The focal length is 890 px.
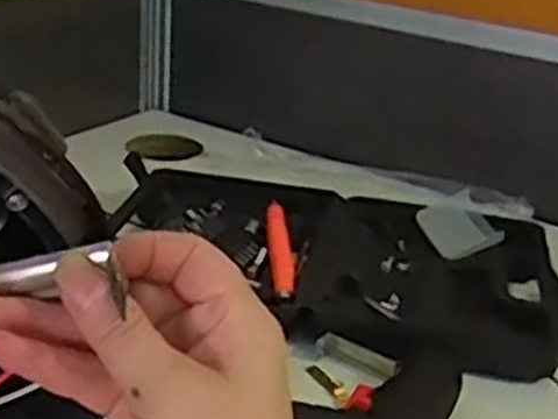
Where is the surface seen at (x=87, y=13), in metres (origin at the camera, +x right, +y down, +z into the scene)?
(-0.208, -0.213, 0.976)

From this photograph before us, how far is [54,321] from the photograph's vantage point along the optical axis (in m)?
0.302

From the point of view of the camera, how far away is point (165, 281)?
0.310 m

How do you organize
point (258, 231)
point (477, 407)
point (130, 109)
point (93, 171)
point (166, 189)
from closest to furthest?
1. point (477, 407)
2. point (258, 231)
3. point (166, 189)
4. point (93, 171)
5. point (130, 109)

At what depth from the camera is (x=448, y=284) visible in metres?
0.650

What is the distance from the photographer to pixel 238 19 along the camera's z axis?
92.6cm

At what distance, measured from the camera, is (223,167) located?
91.0 cm

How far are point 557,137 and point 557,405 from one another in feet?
1.053

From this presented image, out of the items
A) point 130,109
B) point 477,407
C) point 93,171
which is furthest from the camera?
point 130,109

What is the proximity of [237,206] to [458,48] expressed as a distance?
0.820 ft

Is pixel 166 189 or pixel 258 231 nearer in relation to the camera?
pixel 258 231

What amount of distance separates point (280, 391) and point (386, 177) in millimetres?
601

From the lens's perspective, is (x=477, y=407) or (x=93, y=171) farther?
(x=93, y=171)

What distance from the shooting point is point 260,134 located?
917 mm

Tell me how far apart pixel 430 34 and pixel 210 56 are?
25.5 centimetres

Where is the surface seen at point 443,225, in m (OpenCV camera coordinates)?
(0.134, 0.013, 0.725)

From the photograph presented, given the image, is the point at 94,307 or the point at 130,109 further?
the point at 130,109

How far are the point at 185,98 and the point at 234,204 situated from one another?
266mm

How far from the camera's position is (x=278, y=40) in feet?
2.976

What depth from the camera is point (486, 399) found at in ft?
1.809

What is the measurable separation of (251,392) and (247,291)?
3.8 cm

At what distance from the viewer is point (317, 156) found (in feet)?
2.986

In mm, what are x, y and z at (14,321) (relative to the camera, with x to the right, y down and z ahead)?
(-87, 37, 294)
